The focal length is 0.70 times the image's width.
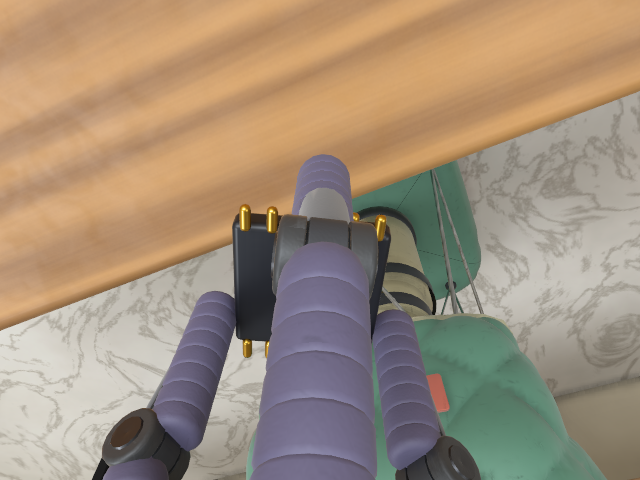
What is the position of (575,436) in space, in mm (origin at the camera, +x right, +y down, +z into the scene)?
(840, 646, 1491)

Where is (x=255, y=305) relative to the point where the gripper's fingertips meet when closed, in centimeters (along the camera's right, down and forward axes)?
(-1.6, 0.3, 0.7)

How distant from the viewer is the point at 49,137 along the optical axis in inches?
12.75

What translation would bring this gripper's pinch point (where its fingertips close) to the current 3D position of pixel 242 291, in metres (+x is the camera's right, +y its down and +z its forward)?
(-0.020, -0.001, 0.004)

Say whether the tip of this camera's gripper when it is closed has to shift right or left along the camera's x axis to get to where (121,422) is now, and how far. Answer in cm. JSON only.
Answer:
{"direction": "left", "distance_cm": 4.4}

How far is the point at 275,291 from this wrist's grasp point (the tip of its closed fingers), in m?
0.058

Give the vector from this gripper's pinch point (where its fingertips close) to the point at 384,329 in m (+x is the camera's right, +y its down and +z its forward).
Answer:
(0.023, 0.011, 0.009)

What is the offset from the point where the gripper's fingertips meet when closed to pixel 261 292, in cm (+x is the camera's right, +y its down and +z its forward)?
(-1.4, -0.1, 0.4)

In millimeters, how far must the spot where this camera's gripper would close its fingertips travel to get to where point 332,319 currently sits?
73

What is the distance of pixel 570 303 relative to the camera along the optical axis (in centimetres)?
139.5

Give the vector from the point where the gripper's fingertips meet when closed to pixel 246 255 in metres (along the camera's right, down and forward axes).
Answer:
(-0.018, -0.012, -0.003)

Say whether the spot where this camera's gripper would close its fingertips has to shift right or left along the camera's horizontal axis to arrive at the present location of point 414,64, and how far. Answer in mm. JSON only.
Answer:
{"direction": "right", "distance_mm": 64}

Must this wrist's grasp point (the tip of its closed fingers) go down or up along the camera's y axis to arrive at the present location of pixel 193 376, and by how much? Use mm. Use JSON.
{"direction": "down", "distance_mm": 18}

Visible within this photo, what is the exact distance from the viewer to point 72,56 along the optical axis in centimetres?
29.4

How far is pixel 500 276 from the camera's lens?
4.414 ft

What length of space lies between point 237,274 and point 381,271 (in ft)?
0.136

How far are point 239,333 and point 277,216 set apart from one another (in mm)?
45

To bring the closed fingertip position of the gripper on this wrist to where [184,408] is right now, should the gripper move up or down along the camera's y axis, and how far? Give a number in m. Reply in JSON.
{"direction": "down", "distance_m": 0.023}

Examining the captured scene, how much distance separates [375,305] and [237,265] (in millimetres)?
42

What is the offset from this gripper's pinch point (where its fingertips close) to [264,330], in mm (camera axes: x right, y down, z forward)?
(-14, 12, 12)
